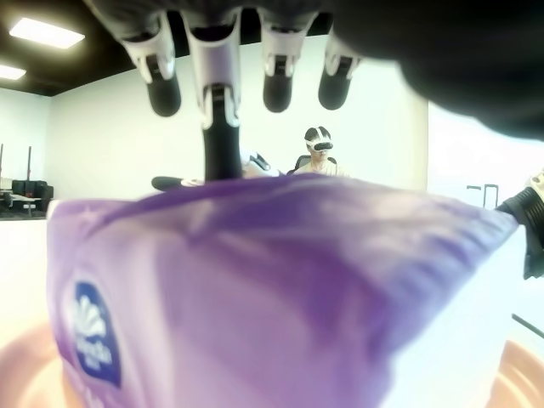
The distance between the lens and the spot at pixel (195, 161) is 413 cm.
